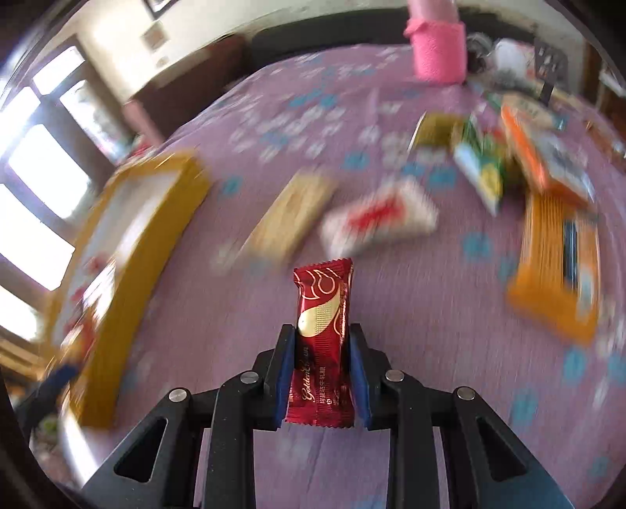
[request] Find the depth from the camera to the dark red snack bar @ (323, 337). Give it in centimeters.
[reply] 10.6 centimeters
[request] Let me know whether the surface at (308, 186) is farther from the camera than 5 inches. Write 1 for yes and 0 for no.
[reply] 1
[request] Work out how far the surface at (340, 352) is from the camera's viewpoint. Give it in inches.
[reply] 4.0 inches
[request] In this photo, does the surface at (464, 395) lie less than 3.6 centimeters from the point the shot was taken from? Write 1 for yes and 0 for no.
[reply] 0
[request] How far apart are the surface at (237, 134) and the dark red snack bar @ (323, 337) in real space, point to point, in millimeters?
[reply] 295 millimeters
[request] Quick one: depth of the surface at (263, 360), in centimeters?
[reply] 9.1 centimeters
